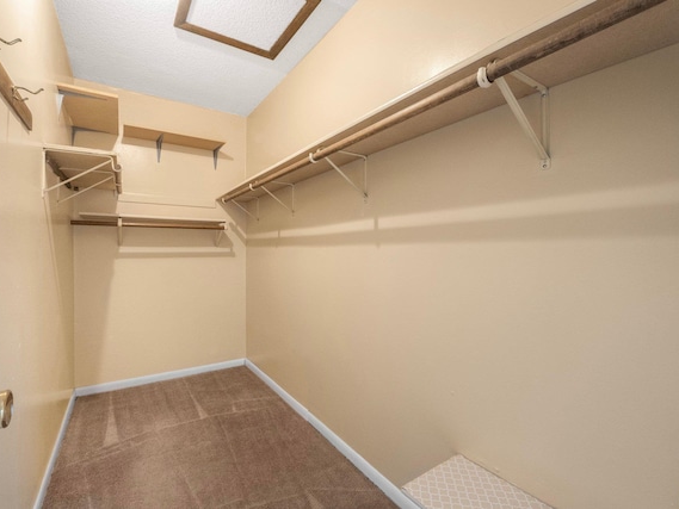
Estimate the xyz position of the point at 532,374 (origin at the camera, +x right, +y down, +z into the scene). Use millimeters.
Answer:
(656, 411, 1100)

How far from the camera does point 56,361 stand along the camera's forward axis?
6.01ft

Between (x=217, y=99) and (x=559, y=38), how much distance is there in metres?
2.93

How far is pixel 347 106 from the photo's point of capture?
191 centimetres

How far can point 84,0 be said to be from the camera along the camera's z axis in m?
1.75

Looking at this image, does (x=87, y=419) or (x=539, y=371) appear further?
(x=87, y=419)

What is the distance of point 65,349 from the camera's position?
2.13 metres

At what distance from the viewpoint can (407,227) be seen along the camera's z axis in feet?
5.06

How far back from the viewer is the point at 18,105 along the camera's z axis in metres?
1.09

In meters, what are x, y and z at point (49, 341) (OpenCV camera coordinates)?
(-1.60, 0.48, 1.65)

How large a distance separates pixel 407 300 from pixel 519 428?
0.64 m

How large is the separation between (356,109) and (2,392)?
6.08 feet

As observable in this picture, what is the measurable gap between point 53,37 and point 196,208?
5.17 feet

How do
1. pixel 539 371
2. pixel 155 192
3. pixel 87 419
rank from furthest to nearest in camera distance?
1. pixel 155 192
2. pixel 87 419
3. pixel 539 371

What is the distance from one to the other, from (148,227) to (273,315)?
1435 mm

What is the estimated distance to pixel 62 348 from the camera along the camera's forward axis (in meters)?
2.04

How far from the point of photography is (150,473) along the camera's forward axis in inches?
68.1

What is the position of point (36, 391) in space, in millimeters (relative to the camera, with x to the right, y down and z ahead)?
(-1381, 623, 1361)

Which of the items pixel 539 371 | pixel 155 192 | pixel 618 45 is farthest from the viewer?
pixel 155 192

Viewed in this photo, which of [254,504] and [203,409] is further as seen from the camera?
[203,409]

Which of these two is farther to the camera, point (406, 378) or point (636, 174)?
point (406, 378)

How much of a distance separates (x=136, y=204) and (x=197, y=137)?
32.8 inches

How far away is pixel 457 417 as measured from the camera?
1.33m
